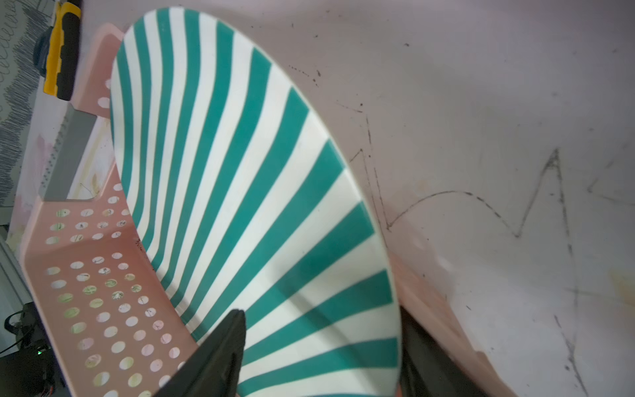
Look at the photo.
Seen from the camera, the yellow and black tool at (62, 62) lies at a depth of 32 cm.
